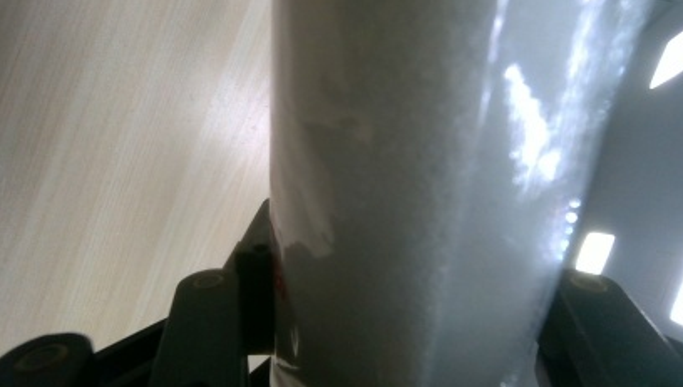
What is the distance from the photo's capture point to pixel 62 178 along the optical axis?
0.512 feet

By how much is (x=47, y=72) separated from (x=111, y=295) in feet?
0.43

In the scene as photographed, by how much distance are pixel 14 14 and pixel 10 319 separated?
0.13 m

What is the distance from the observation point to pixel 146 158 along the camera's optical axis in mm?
195

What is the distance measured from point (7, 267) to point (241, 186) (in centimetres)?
16.7

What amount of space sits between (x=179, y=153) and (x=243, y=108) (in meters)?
0.06

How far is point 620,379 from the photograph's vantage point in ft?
0.17

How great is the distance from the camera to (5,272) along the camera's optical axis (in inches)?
5.88

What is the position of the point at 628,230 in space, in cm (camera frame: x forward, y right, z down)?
(197.5, 157.1, 20.2)

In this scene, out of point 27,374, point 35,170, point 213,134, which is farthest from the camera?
point 213,134

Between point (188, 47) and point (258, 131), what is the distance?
10.5cm

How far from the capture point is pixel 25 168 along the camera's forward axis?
141mm

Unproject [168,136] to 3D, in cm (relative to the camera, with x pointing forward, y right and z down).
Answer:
(20.4, -9.8, -3.2)

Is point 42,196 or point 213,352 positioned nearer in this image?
point 213,352

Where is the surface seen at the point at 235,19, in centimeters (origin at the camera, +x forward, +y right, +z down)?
(22.0, -6.5, -10.6)

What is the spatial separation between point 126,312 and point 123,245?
53 mm

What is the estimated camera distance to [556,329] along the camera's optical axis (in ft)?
0.21

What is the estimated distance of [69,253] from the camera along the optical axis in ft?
0.57

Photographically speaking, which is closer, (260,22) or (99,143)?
(99,143)

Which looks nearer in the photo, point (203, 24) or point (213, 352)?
point (213, 352)

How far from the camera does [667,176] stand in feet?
6.36

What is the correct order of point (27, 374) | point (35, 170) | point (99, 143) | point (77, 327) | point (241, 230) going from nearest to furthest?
point (27, 374) < point (35, 170) < point (99, 143) < point (77, 327) < point (241, 230)

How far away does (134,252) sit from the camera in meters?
0.21
